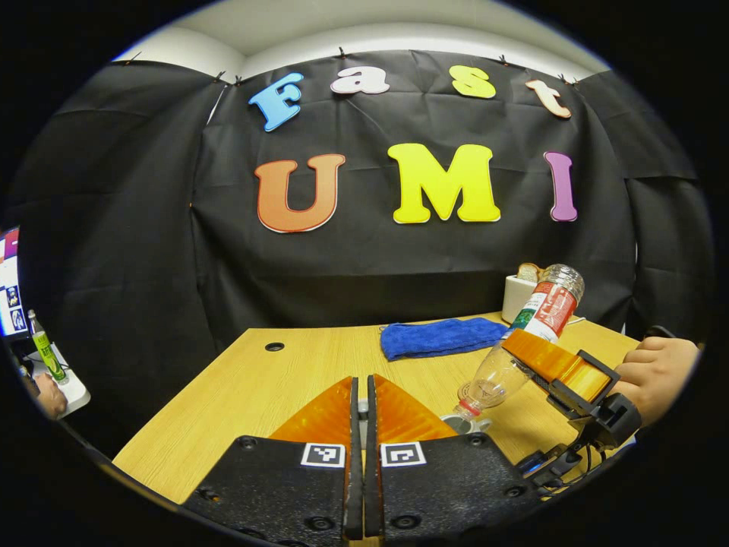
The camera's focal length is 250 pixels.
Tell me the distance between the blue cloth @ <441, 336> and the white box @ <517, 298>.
The distance separating the blue cloth @ <441, 336> and the white box @ <517, 298> is roughly 10.4 inches.
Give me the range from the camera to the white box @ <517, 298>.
From the look of it, the white box @ <517, 298> is 22.9 inches from the camera.
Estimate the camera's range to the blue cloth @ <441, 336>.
The estimated depth of the blue cloth @ <441, 336> from the camera is 21.4 inches.
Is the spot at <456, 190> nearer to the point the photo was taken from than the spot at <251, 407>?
no
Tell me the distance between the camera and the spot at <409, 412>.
Measured from the camera, the spot at <409, 412> is 3.7 inches away.
